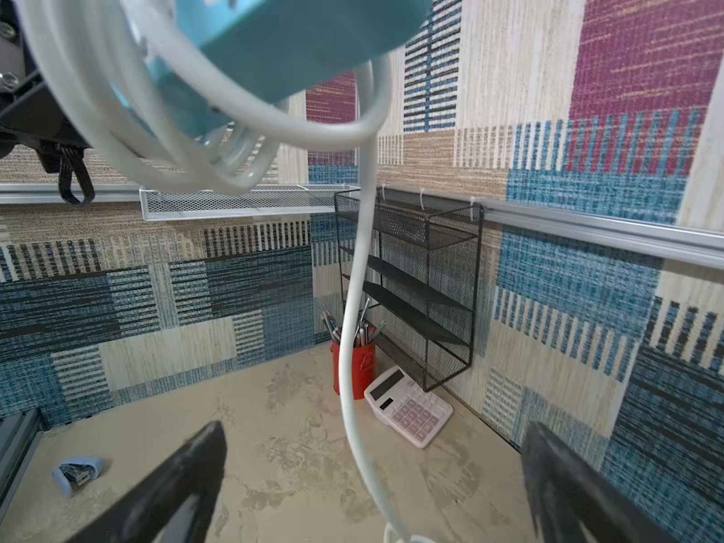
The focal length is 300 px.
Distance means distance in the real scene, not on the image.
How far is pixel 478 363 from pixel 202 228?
647mm

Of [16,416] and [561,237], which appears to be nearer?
[561,237]

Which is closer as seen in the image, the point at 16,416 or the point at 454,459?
the point at 454,459

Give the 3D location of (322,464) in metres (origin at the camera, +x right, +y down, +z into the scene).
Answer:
(-0.064, 0.296, 0.509)

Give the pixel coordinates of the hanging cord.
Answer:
(348, 330)

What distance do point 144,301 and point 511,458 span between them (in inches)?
30.52

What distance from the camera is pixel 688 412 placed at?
1.116 feet

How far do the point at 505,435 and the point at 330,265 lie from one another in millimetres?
561

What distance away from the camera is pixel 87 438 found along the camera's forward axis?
569 mm

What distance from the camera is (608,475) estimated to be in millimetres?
422

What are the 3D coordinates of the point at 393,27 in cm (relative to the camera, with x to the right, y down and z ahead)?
(0.9, -6.2, 8.2)

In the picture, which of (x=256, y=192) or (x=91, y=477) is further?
(x=256, y=192)

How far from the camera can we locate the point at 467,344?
0.592m

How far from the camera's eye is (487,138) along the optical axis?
501mm

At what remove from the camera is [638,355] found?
0.375m

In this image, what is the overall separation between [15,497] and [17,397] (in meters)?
0.227

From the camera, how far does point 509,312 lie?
1.737ft

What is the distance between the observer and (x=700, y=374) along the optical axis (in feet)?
1.070
